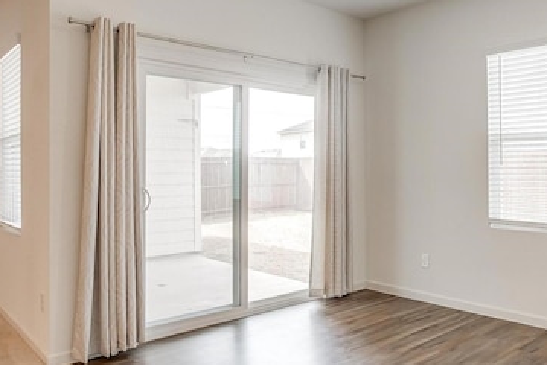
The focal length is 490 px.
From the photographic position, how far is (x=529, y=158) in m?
3.70

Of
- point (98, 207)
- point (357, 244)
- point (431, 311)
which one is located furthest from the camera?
point (357, 244)

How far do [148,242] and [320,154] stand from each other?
5.81 feet

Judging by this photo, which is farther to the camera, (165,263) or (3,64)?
(3,64)

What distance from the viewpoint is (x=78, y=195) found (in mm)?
3527

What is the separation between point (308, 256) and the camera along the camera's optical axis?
4.86 meters

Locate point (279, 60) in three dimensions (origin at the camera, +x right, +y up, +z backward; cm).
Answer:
(7, 110, -450)

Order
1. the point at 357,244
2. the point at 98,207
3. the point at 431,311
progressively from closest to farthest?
the point at 98,207 → the point at 431,311 → the point at 357,244

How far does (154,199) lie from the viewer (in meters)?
3.89

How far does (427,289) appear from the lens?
4.54 m

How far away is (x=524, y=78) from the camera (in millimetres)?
3727

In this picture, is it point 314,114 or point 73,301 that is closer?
point 73,301

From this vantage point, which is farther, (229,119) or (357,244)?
(357,244)

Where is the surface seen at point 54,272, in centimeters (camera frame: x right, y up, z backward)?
(-138, -59, -344)

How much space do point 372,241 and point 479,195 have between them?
4.54 ft

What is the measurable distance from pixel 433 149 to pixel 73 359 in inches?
129

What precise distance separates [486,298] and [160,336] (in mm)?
2663

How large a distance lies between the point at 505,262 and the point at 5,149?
14.6 feet

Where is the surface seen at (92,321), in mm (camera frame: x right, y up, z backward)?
(-1177, -929, -3505)

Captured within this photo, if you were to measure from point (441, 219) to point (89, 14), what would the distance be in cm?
323

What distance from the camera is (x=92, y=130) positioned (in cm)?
343

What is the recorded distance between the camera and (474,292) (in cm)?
412

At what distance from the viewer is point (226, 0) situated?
417 cm
